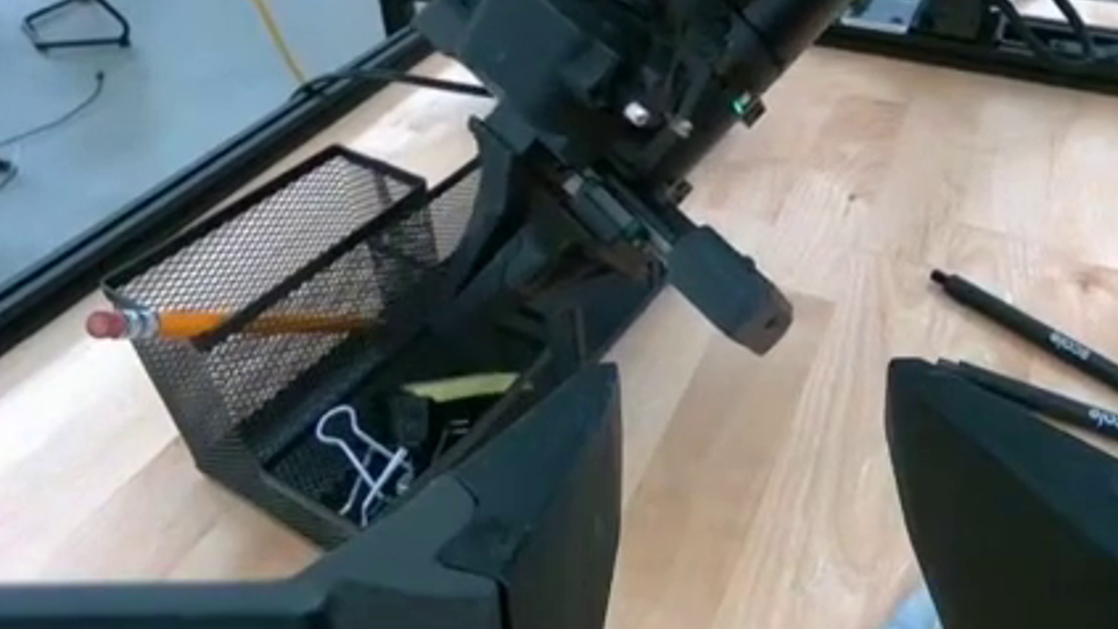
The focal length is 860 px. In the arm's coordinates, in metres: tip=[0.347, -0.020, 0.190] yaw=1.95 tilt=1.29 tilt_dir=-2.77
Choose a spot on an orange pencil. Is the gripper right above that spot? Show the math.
Orange pencil: pixel (114, 323)
Spot straight below the gripper: below the image
Error right in the image ≈ -0.153 m
Error up in the image ≈ 0.089 m
Image right, in the arm's axes = (cos(yaw), sin(yaw)) = (cos(1.95), sin(1.95)) = (-0.370, 0.929)
Image up, in the arm's axes = (-sin(yaw), cos(yaw)) = (-0.929, -0.370)
Move = error right * image right + error up * image up = -0.153 * (-0.370, 0.929) + 0.089 * (-0.929, -0.370) = (-0.026, -0.175) m
Target = tip + move = (0.347, -0.020) + (-0.026, -0.175) = (0.321, -0.195) m
Distance to move = sqrt((-0.026)^2 + (-0.175)^2) = 0.177 m
Lined up (within 0.02 m)? 0.177 >= 0.02, so no
